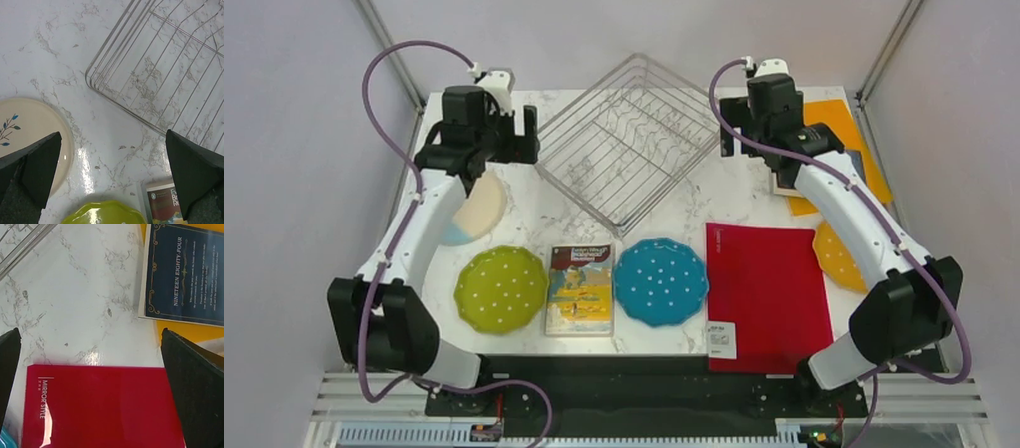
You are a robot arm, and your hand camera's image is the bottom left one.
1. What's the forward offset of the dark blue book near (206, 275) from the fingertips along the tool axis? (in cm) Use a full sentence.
The fingertips would draw level with the dark blue book near (206, 275) after a forward move of 19.0 centimetres.
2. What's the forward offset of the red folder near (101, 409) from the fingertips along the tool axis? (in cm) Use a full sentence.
The fingertips would draw level with the red folder near (101, 409) after a forward move of 3.4 centimetres.
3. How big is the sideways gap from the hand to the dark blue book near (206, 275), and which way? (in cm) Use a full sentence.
The horizontal offset in the image from the tool tip to the dark blue book near (206, 275) is 17.3 centimetres to the right.
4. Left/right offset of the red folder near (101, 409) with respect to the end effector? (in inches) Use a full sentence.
Relative to the jaws, the side-to-side position of the red folder near (101, 409) is 0.5 inches to the right.
